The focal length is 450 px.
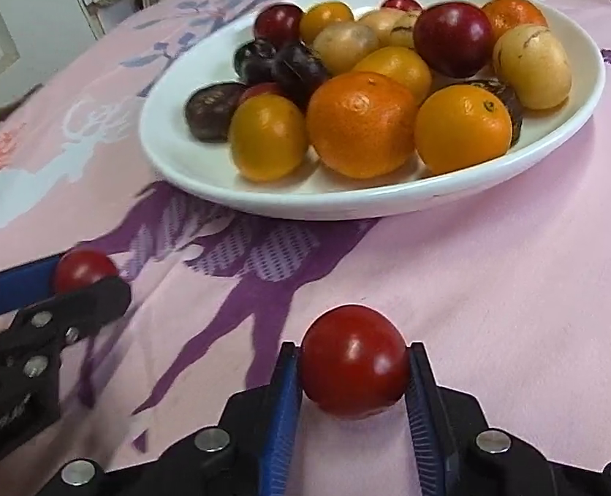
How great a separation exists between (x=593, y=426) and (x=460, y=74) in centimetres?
16.8

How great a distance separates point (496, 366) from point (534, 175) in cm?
9.6

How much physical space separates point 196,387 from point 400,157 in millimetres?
117

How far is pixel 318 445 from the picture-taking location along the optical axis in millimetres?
130

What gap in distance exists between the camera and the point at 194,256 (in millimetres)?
201

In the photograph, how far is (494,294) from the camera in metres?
0.149

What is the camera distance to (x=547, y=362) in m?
0.126

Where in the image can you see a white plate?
[571, 110]

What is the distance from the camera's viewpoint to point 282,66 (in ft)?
0.664

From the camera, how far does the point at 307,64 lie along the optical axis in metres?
0.197

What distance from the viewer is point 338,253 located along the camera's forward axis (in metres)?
0.179

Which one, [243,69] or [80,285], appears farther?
[243,69]

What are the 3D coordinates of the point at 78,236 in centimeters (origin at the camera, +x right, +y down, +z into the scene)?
(-13.1, -0.6, 23.6)

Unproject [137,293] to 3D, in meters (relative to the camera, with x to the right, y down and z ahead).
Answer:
(-0.077, 0.020, 0.195)

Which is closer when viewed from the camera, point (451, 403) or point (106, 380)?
point (451, 403)

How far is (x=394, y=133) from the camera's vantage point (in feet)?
0.544

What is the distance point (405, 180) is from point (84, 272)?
140mm

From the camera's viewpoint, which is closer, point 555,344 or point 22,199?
point 555,344
